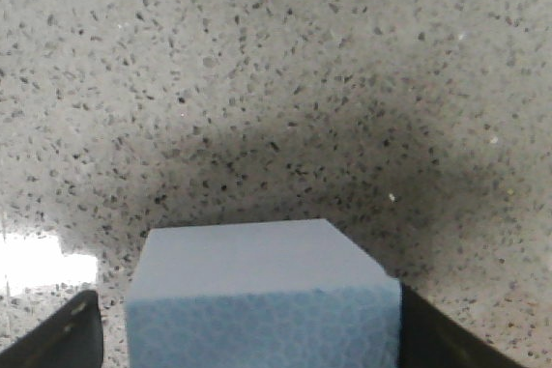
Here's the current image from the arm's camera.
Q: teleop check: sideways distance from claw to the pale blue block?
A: 0.2 centimeters right
